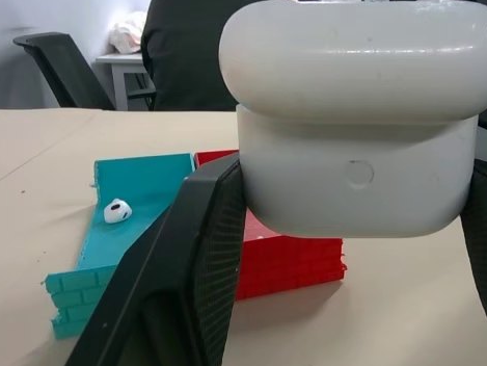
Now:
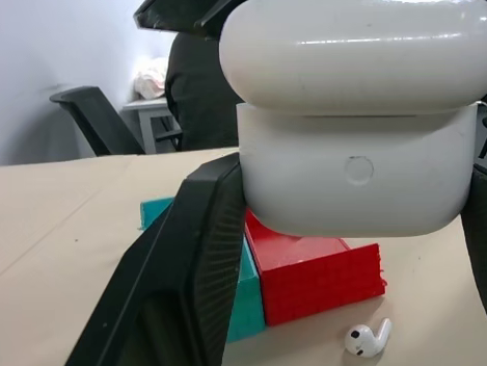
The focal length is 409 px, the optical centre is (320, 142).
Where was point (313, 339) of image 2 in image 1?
[262, 320]
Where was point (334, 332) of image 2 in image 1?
[286, 313]
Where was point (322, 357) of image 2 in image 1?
[270, 339]
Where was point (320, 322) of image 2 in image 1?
[272, 303]
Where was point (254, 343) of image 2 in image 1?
hidden
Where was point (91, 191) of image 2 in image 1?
[48, 143]
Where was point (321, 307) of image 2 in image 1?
[275, 287]
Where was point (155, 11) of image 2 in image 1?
moved
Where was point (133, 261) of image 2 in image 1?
on the gripper
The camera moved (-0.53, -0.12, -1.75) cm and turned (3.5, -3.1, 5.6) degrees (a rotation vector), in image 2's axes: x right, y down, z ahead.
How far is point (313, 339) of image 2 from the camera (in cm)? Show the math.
In image 1: (262, 320)
Lens distortion: small
Corrected for the turn = (262, 320) rotated by (-3.5, 3.1, -5.6) degrees = (302, 353)
Shift in y = 353 - 339 = 14 px
Pixels from centre = 353 - 142 = 211 px
Depth = (focal length * move down - pixels from centre * move ahead) / shift = (409 * (-0.12) - 211 * (-1.75)) / 14 = (-49.08 - (-369.25)) / 14 = 320.17 / 14 = 22.9 cm
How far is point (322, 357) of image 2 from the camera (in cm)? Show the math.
In image 1: (270, 339)
Lens distortion: small
Corrected for the turn = (270, 339) rotated by (-3.5, 3.1, -5.6) degrees = (312, 373)
Shift in y = 373 - 357 = 16 px
Pixels from centre = 373 - 142 = 231 px
Depth = (focal length * move down - pixels from centre * move ahead) / shift = (409 * (-0.12) - 231 * (-1.75)) / 16 = (-49.08 - (-404.25)) / 16 = 355.17 / 16 = 22.2 cm
